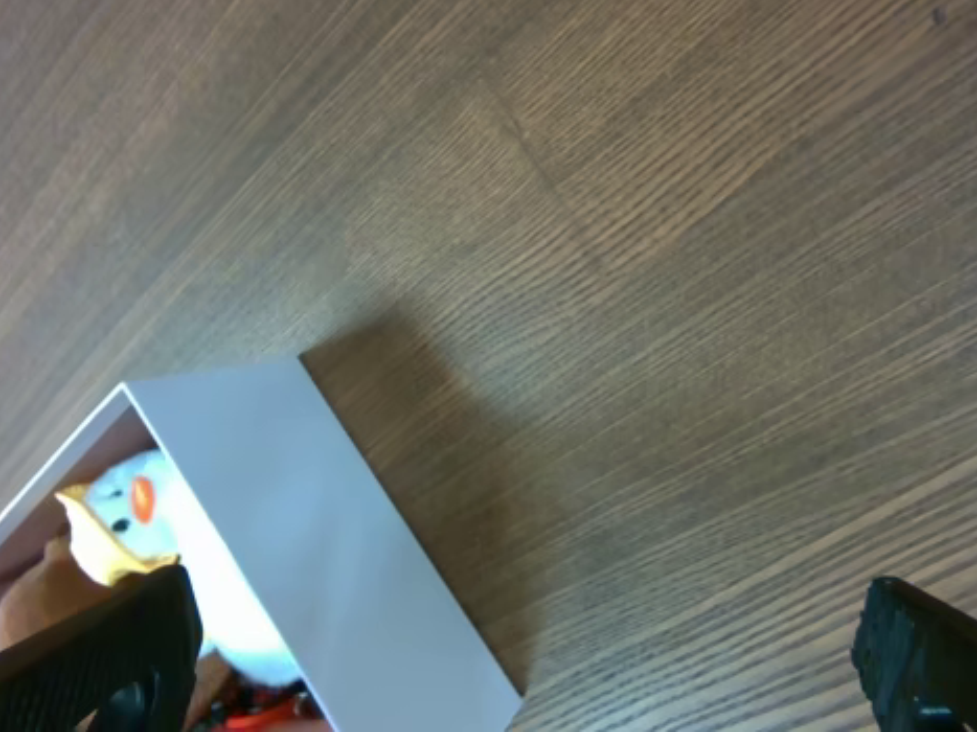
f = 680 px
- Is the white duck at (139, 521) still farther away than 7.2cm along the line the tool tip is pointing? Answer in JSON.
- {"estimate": true}
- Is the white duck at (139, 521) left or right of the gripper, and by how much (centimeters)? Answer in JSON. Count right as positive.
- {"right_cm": -16.4}
